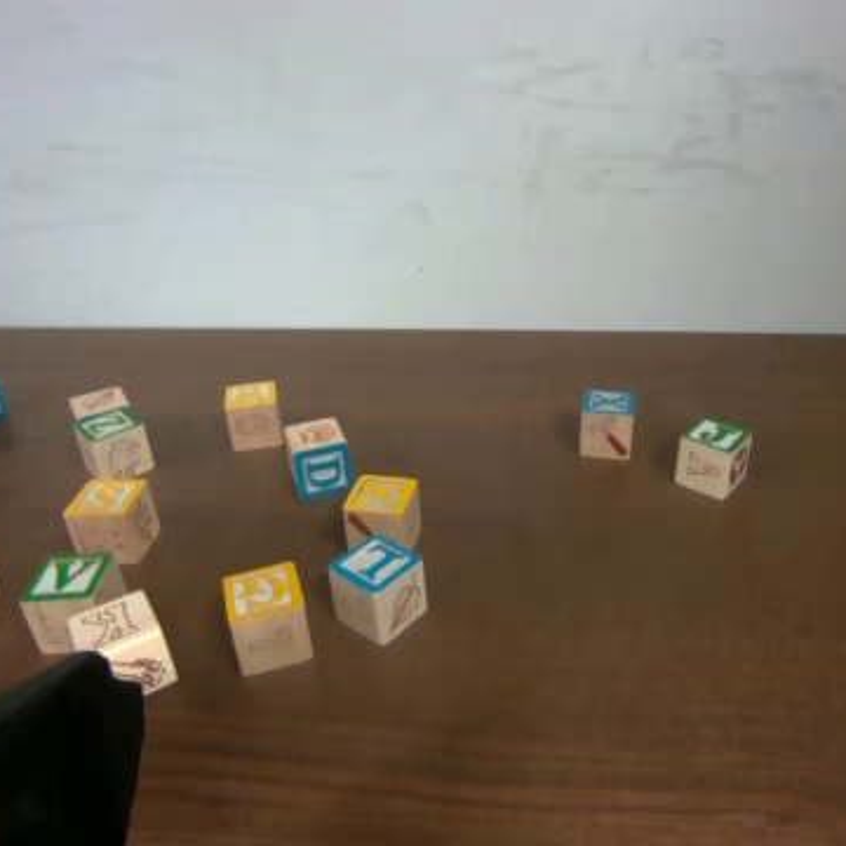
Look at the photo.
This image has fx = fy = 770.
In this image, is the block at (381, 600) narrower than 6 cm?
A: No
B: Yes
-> B: Yes
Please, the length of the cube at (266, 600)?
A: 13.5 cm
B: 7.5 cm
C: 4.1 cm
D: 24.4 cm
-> C: 4.1 cm
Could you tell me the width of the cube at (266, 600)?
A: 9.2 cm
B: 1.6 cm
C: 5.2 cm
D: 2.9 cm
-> D: 2.9 cm
